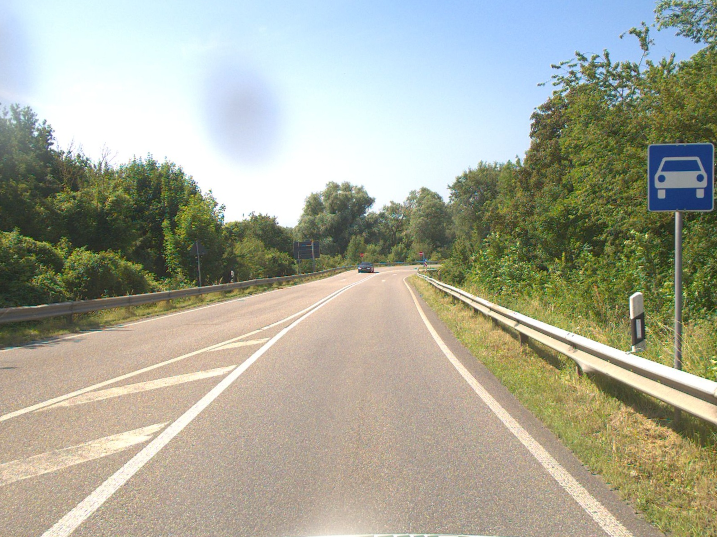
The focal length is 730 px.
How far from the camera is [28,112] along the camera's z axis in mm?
58133

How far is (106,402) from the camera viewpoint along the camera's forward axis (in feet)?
27.4

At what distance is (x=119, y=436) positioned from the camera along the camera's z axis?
6.68 m

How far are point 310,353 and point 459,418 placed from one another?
6020mm

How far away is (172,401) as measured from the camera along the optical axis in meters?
8.42

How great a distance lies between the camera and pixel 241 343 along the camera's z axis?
14680mm

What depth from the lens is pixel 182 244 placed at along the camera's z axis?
46448 mm

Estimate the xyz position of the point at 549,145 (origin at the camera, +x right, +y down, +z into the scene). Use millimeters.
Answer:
(12065, -7416, 45812)

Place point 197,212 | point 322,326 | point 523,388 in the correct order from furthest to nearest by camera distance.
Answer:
1. point 197,212
2. point 322,326
3. point 523,388

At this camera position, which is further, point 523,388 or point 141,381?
point 141,381

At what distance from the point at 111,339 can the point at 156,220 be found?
119 ft

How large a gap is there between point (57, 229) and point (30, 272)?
9.99 m

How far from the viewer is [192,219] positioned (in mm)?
46809

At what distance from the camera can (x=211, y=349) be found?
13.6m

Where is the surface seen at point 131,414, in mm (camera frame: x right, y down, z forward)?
(-2384, 1456, 7722)

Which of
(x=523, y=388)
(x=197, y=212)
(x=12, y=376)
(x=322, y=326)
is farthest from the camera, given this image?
(x=197, y=212)

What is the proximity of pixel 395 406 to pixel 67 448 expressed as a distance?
137 inches

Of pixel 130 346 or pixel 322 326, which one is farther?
pixel 322 326

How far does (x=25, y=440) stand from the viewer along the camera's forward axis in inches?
253

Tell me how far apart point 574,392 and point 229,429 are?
4.15m

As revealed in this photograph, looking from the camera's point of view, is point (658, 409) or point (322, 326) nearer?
point (658, 409)

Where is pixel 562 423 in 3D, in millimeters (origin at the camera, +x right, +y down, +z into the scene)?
(1958, 1425, 6983)

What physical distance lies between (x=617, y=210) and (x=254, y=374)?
20.7m
